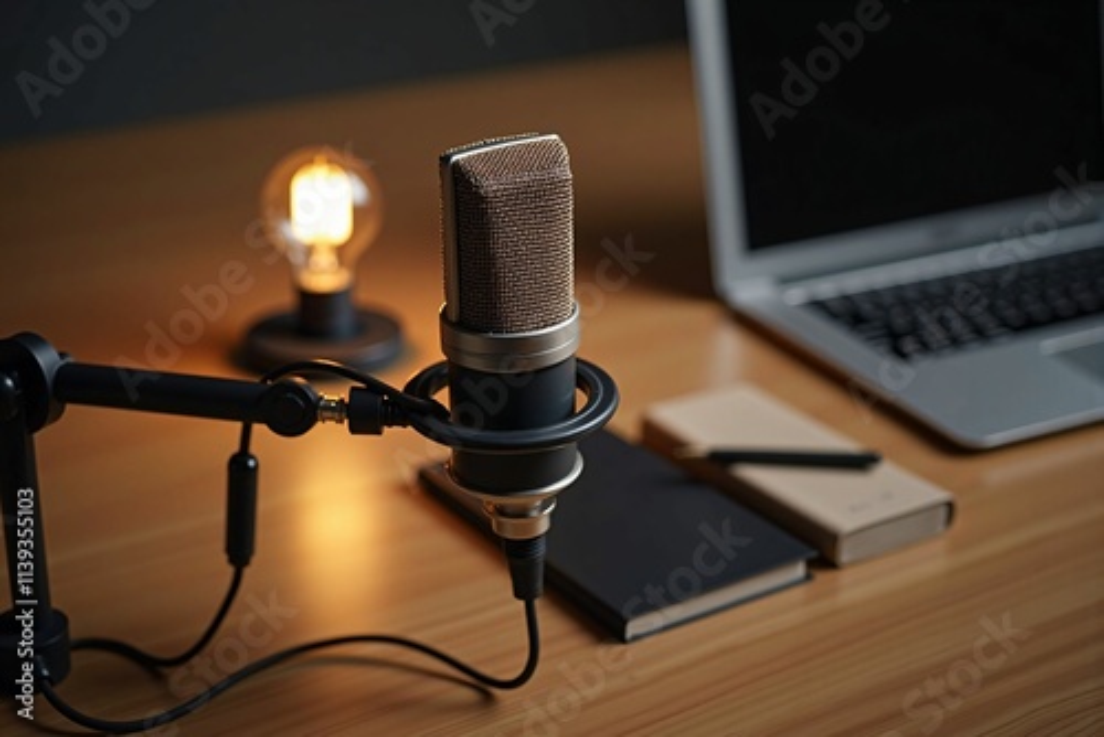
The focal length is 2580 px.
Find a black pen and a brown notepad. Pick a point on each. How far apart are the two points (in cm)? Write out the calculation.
Black pen: pixel (782, 457), depth ~ 132.9 cm
Brown notepad: pixel (802, 490), depth ~ 130.9 cm
Gap across the image ~ 1.8 cm
Depth gap = 132.9 - 130.9 = 2.0 cm
Straight-line distance = sqrt(gap across the image**2 + depth gap**2) = sqrt(1.8**2 + 2.0**2) = 2.7 cm
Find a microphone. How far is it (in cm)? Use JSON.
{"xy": [511, 329], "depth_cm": 103.8}
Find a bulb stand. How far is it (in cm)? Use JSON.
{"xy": [323, 334], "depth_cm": 147.5}
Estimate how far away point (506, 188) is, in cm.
101.3
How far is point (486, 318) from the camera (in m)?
1.04
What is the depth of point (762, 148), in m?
1.52
